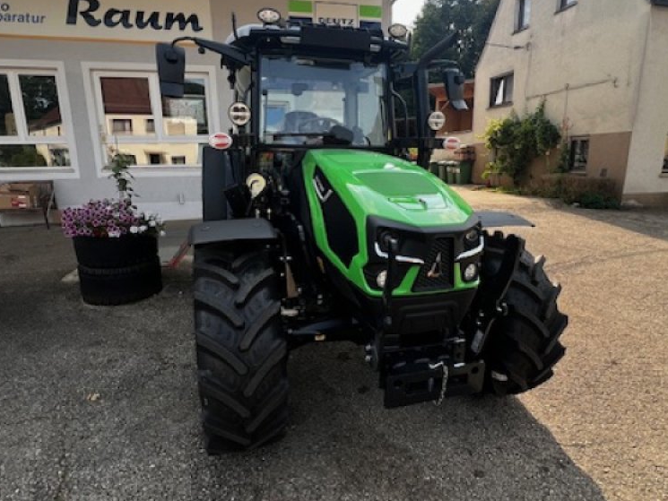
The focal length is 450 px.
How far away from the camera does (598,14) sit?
39.5ft

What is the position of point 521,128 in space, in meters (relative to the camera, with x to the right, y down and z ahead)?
(6.10, -3.97, 14.70)

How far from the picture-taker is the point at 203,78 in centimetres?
810

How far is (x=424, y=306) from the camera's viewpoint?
208 cm

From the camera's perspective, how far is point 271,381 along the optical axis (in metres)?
2.17

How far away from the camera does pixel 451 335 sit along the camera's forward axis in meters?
2.28

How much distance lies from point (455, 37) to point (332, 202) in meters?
1.26

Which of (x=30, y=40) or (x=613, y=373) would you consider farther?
(x=30, y=40)

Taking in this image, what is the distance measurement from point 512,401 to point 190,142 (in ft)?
23.8

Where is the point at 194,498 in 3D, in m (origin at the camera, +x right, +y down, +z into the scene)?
(-0.64, 1.14, 2.09)

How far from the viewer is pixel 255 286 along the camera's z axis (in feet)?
7.44

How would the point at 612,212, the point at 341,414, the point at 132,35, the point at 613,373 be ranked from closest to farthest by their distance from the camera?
the point at 341,414, the point at 613,373, the point at 132,35, the point at 612,212

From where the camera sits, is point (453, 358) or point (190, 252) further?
point (190, 252)

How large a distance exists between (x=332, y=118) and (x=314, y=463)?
2.16m

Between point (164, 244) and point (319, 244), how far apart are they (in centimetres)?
485

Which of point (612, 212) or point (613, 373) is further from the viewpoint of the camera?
point (612, 212)

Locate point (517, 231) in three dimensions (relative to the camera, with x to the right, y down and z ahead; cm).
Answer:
(324, -33, 799)

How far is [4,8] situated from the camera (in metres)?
7.10

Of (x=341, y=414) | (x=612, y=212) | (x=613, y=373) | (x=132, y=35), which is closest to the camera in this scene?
(x=341, y=414)

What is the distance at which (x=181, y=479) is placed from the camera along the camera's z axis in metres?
2.21

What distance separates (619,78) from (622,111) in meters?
0.86

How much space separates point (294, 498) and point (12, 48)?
849 centimetres

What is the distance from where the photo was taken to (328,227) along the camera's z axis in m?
2.36
